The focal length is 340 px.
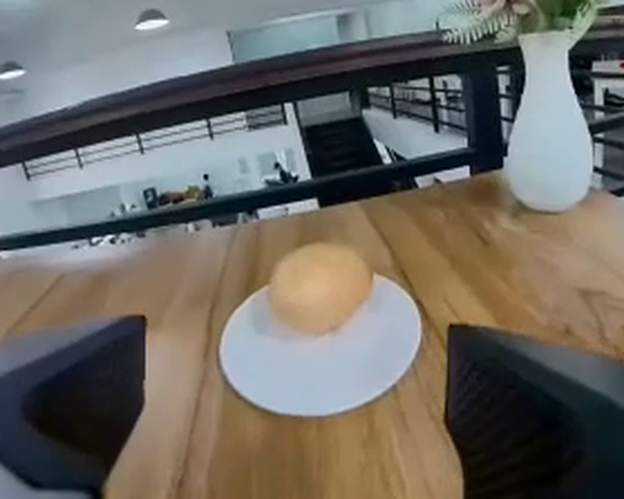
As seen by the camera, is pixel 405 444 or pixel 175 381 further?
pixel 175 381

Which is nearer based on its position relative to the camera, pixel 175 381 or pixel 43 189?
pixel 175 381

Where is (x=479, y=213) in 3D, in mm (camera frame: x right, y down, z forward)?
(207, -37, 397)

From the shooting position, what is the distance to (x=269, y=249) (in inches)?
16.47

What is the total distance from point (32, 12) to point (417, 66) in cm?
710.9

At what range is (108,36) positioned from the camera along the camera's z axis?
448.2cm

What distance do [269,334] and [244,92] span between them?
39.5cm

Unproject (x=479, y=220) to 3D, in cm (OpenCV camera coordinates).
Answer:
(19.9, -2.8, 38.4)

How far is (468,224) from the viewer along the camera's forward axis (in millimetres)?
381

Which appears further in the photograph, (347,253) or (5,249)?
(5,249)

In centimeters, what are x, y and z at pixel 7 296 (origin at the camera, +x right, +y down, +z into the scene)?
(-41.7, 9.0, 38.3)

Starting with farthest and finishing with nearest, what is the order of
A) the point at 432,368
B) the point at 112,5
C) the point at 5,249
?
the point at 112,5 → the point at 5,249 → the point at 432,368

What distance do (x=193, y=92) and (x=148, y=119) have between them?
9.4 cm

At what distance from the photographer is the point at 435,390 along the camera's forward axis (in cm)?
21.6

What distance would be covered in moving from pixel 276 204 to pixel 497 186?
0.365 m

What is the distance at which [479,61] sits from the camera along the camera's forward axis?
1.660 feet

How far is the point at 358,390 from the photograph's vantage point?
22.1cm

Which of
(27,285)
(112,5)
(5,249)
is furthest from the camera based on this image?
(112,5)

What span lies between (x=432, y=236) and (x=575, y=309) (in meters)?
0.170

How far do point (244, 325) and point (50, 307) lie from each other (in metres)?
0.264

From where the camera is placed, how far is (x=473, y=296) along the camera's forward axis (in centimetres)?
28.2

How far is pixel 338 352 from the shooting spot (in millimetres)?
251

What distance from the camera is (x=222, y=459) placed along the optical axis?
19.6cm
